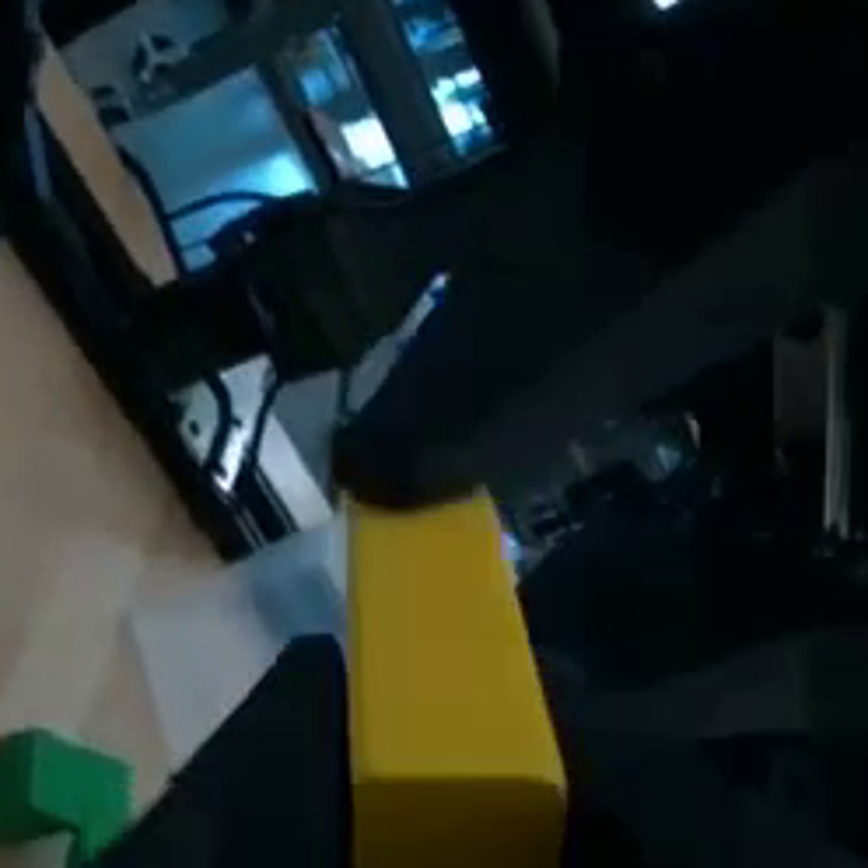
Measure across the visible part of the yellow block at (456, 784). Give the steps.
True span ≈ 1.4 cm
Opposite edges: (355, 785), (561, 783)
Span in the image = √((561 − 355)² + (785 − 783)²) = 206 px
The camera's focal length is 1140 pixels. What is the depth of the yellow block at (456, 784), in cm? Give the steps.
Depth = focal length × true span / span in the image = 1140 × 1.4 / 206 = 7.7 cm
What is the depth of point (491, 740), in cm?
8.0
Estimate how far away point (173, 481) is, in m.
0.635
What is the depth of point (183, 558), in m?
0.619
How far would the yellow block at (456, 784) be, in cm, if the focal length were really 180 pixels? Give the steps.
Depth = focal length × true span / span in the image = 180 × 1.4 / 206 = 1.2 cm
